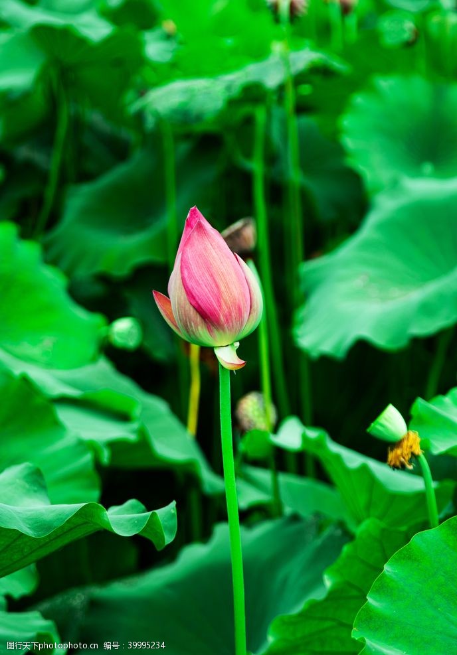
Next, the distance between the large lotus leaf at (x=221, y=89) and the lotus seed pod at (x=254, y=413). In m, please.
Answer:
Looks like 0.45 metres.
dist the pink petal at (x=214, y=281) to the spot at pixel (x=381, y=54)? In m, please.
Answer:
That's roughly 1.26 metres.
Give the depth of the spot at pixel (x=32, y=330) relative to the camera. In m, please.
Answer:
Maybe 1.62 metres.
Depth check: which is nearer the camera, the large lotus leaf at (x=221, y=89) or the pink petal at (x=214, y=281)?
Answer:
The pink petal, it seems.
Can you tell if the lotus seed pod at (x=254, y=413) is closer to the camera than the spot at pixel (x=109, y=6)? Return a boolean.
Answer:
True
